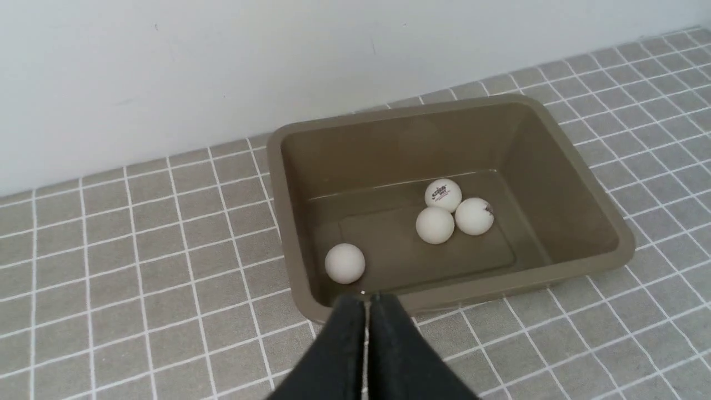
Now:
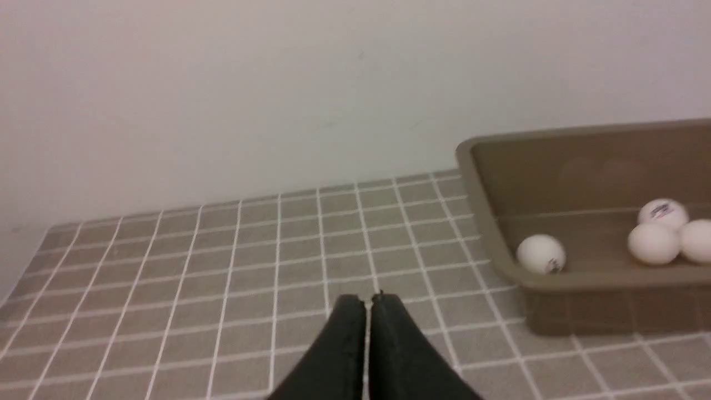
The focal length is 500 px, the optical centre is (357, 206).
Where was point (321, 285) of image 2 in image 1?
[138, 301]
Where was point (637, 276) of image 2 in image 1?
[410, 302]
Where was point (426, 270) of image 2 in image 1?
[244, 268]
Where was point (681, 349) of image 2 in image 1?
[451, 323]
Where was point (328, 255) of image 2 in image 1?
[142, 261]
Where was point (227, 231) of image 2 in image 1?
[22, 239]
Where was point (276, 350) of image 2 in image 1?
[97, 386]
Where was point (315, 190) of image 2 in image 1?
[122, 169]
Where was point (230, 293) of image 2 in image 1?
[37, 325]
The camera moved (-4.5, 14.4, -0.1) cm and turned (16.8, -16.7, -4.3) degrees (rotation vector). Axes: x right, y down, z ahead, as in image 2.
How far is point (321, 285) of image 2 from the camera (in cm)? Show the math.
Same point in image 1: (138, 301)
Lens distortion: small
With the camera's turn undone = (138, 301) rotated by (-16.8, 16.7, 4.3) degrees = (272, 439)
Disparity in y = 439 − 285 = 154 px
Pixels from centre = 439 − 206 = 233 px
Depth = (focal length × move down − pixels from centre × move ahead) ÷ disparity = (500 × 14.4 − 233 × (-0.1)) ÷ 154 = (7200 − (-23.3)) ÷ 154 = 7223.3 ÷ 154 = 46.9 cm
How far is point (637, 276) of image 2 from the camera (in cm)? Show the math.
Same point in image 1: (410, 302)
Lens distortion: small
With the camera's turn undone = (410, 302) rotated by (-16.8, 16.7, 4.3) degrees = (568, 496)
Disparity in y = 496 − 276 = 220 px
Pixels from centre = 496 − 206 = 290 px
Depth = (focal length × move down − pixels from centre × move ahead) ÷ disparity = (500 × 14.4 − 290 × (-0.1)) ÷ 220 = (7200 − (-29)) ÷ 220 = 7229 ÷ 220 = 32.9 cm
